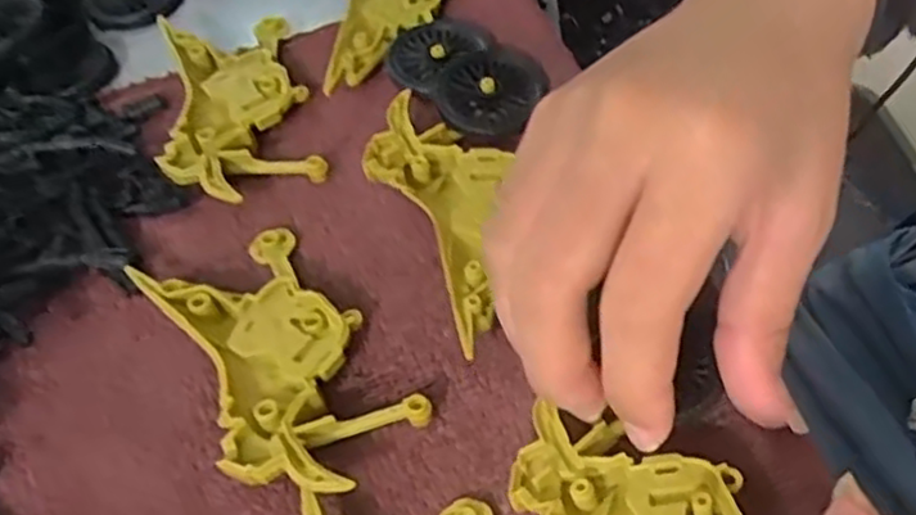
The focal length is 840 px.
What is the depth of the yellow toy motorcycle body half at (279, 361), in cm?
24.1
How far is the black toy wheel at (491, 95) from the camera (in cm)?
29.2
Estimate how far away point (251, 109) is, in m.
0.30
